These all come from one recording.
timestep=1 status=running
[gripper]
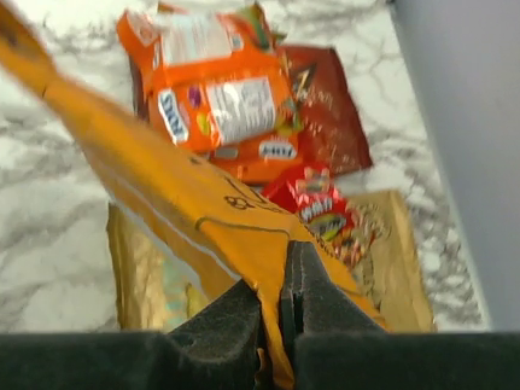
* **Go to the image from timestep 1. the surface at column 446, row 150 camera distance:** 22.0 in
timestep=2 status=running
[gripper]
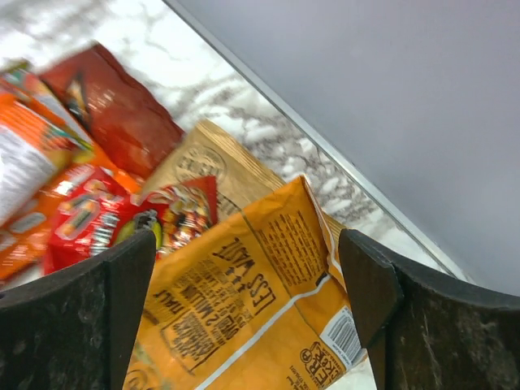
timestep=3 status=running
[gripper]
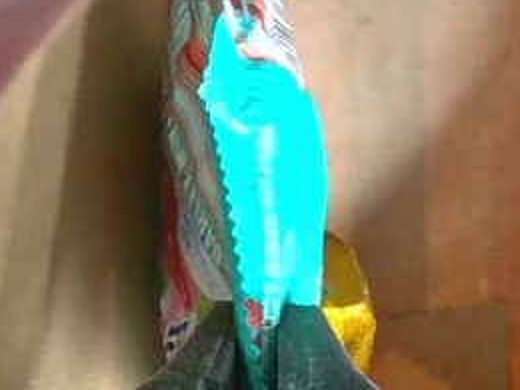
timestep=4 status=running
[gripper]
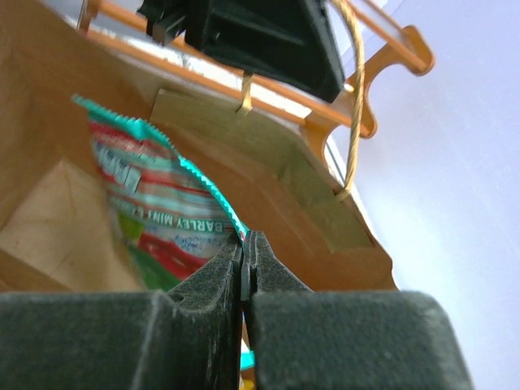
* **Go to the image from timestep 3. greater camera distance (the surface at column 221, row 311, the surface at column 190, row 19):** the surface at column 190, row 19
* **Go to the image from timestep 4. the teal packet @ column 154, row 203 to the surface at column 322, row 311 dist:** 5.2 in
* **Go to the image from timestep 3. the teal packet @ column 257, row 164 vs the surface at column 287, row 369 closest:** the surface at column 287, row 369
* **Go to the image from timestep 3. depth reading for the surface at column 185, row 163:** 6.3 in
